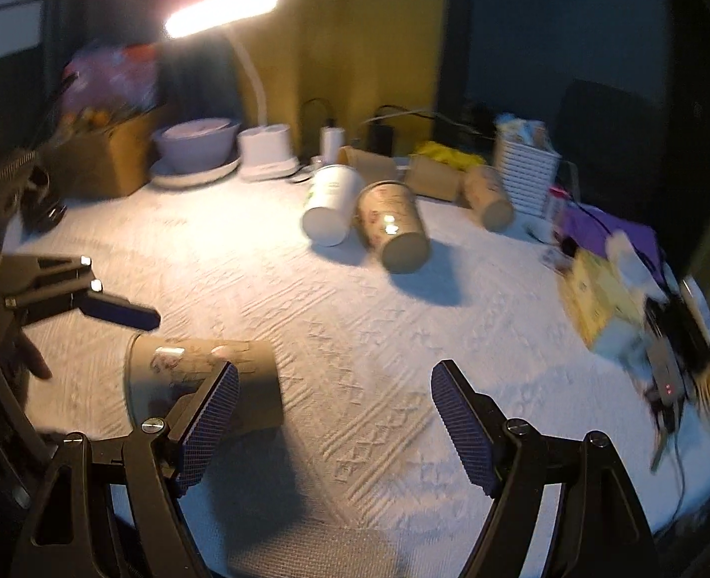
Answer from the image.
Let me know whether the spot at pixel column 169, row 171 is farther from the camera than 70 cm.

no

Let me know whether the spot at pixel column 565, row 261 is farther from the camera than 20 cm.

yes

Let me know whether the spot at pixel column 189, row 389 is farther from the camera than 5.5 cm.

yes

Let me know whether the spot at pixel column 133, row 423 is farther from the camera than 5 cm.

yes

